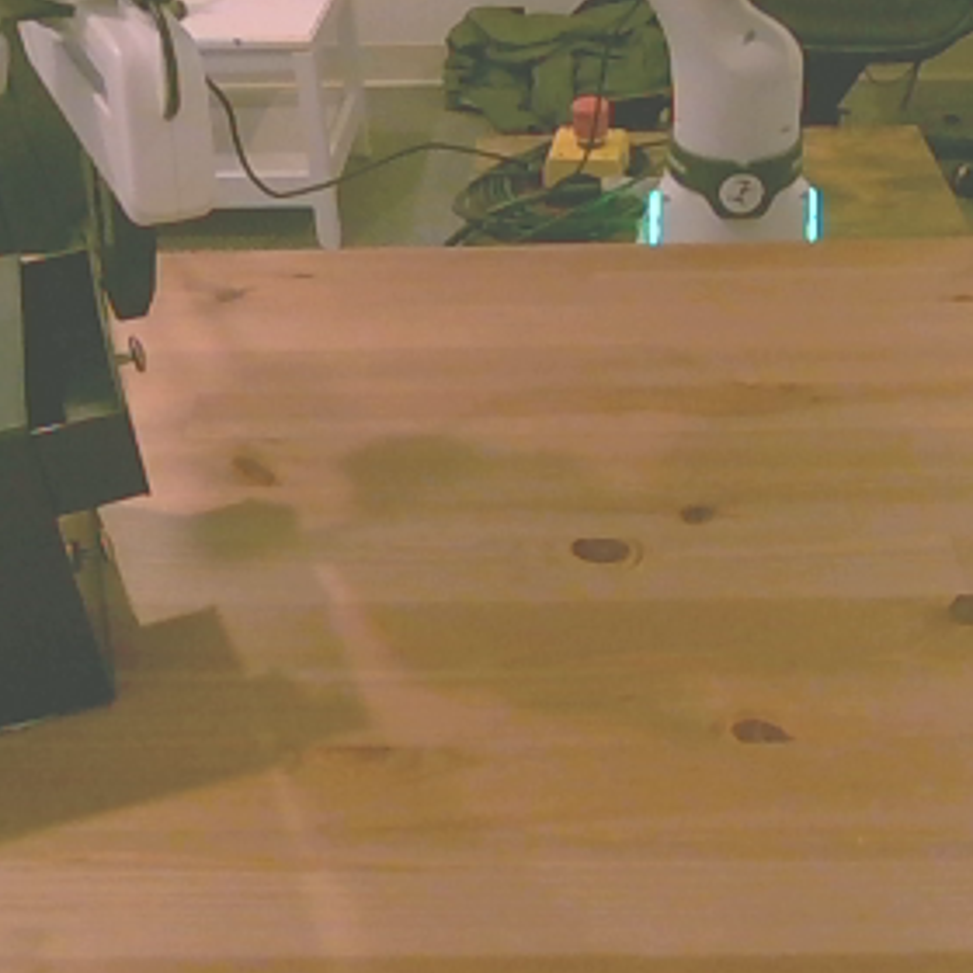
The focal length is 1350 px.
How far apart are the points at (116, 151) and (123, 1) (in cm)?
6.0
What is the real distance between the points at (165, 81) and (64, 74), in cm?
11.2
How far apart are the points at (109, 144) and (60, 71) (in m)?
0.082
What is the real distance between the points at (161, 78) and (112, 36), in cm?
2.7
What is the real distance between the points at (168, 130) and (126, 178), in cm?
2.6
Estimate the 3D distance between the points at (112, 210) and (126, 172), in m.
0.096
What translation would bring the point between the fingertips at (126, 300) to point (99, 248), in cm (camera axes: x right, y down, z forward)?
-0.7, -2.4, -2.2
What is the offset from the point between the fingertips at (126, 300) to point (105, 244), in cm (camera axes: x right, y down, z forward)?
0.2, -2.5, -3.9
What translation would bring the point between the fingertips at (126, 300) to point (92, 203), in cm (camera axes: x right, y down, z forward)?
-0.7, -4.5, -3.2
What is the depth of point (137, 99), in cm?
52.0
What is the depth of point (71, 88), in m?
0.593
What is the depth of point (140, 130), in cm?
52.5
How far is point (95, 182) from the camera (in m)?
0.624
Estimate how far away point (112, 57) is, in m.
0.516
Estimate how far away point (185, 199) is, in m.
0.547
